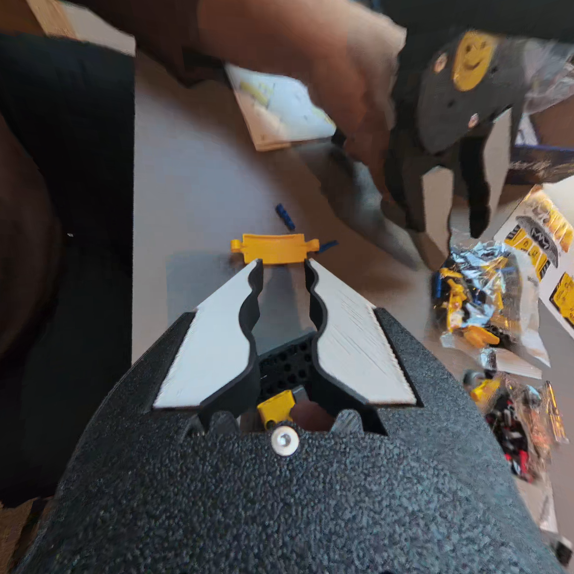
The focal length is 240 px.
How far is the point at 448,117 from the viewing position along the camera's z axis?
12.9 cm

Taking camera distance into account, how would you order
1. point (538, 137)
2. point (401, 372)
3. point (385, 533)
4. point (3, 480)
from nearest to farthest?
point (385, 533)
point (401, 372)
point (3, 480)
point (538, 137)

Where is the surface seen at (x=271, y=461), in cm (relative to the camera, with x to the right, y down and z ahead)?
(-0.3, 3.5, 4.9)

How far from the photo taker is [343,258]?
0.22 m

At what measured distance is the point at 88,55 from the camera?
0.29m

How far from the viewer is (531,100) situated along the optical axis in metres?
0.21

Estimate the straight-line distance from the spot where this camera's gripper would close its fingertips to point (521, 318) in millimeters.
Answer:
234

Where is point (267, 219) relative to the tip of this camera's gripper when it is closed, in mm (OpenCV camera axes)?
(-16, -43, 53)

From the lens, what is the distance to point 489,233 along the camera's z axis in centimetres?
27.3

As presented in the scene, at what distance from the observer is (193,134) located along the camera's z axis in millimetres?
202

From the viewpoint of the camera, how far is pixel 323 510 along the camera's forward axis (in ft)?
0.14

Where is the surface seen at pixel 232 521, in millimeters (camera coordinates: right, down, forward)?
(-9, 40, 41)

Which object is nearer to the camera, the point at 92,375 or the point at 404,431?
the point at 404,431

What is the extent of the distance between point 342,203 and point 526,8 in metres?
0.15

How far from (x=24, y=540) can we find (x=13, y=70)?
1014 millimetres

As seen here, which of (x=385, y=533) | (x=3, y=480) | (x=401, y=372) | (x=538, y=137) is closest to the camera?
(x=385, y=533)

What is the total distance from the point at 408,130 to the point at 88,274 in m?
0.31

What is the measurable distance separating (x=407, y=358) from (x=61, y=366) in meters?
0.28

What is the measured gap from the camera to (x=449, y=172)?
0.15 m

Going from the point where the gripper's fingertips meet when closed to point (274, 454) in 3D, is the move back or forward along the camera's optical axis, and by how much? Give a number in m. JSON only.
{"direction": "back", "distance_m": 0.103}

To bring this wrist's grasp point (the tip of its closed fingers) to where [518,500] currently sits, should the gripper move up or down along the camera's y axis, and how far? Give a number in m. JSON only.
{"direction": "down", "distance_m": 0.056}

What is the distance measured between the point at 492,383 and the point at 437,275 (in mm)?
114

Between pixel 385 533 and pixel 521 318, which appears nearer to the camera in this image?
pixel 385 533

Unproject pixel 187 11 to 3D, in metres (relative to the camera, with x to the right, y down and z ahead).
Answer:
(-0.068, -0.189, 0.166)

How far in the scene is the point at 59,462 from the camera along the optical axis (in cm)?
21.1

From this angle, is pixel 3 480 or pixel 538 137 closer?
pixel 3 480
